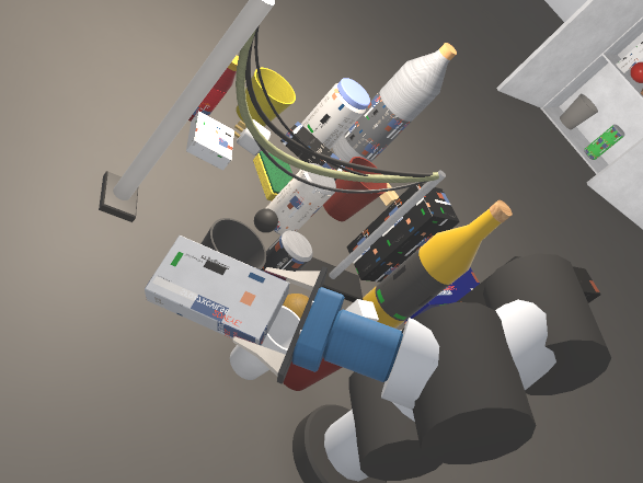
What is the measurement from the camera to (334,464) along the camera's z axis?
0.983 metres

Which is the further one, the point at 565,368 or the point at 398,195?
the point at 398,195

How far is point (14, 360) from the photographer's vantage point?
83.6 cm

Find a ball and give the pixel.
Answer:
(265, 220)

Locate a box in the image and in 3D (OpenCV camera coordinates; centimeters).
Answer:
(217, 291), at (-10.3, 4.9, 74.9)

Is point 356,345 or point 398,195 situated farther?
point 398,195

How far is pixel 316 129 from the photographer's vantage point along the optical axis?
58.25 inches

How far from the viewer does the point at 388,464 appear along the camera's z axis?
929 mm

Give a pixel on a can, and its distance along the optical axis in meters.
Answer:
(300, 200), 1.217 meters

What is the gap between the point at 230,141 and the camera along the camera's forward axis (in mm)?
1295

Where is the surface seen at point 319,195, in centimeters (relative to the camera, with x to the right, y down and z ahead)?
(-0.3, -7.4, 120.6)

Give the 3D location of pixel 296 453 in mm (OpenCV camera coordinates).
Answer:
(-33, 275, 992)

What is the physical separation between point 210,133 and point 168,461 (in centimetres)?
58.8

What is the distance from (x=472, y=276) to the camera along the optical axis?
145.5cm

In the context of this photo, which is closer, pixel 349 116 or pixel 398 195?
pixel 349 116

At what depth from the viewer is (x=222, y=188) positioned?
49.23 inches

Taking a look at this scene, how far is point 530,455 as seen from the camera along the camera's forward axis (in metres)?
1.334

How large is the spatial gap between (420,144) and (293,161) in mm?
837

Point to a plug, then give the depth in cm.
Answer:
(248, 139), 133.7 cm

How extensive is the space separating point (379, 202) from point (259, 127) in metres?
0.326

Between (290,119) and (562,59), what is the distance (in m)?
1.285
